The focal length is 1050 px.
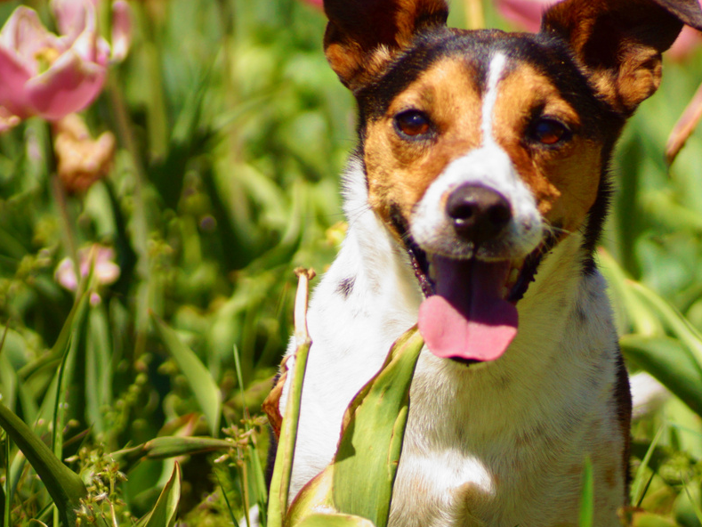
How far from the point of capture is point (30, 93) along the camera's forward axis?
2.67 m

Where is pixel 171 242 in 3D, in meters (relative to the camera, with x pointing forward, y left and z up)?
(3.71, 0.59, 0.07)

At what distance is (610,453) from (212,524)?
1.03m

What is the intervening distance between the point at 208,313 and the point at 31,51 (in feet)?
3.75

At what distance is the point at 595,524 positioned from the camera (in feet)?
7.06

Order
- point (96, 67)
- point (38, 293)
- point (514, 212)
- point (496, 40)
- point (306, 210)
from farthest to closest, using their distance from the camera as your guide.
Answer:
point (306, 210), point (38, 293), point (96, 67), point (496, 40), point (514, 212)

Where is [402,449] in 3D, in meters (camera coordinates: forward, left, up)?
(2.17, -0.11, -0.38)

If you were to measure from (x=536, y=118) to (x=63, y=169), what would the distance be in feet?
5.36

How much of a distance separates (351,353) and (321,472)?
1.32 ft

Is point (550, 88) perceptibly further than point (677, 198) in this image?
No

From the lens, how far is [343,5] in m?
2.43

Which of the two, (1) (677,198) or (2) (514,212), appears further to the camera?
(1) (677,198)

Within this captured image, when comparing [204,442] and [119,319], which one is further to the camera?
[119,319]

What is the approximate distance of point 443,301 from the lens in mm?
1950

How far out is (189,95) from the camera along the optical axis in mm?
4374

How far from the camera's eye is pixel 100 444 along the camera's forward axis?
8.32 feet

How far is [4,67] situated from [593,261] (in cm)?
146

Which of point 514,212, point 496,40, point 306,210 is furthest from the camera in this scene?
point 306,210

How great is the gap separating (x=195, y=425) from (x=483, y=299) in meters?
1.04

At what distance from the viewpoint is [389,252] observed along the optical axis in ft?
7.21

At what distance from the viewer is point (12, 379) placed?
2672 millimetres

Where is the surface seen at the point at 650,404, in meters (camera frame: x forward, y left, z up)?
(2.87, -0.84, -0.40)

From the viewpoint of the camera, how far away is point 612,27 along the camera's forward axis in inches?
93.7
